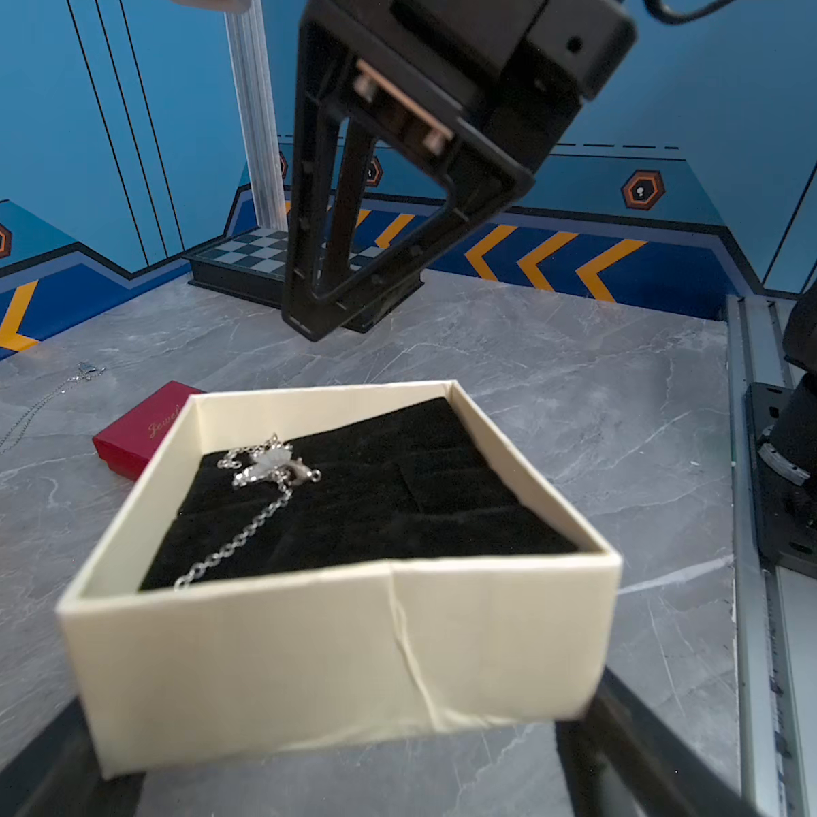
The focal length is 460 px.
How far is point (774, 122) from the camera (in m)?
0.475
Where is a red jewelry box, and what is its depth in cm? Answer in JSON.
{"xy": [127, 444], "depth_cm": 34.7}
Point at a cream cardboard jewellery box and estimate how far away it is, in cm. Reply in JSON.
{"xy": [372, 651], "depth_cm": 6.4}
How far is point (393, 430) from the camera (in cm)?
13.3
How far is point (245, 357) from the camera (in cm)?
51.2
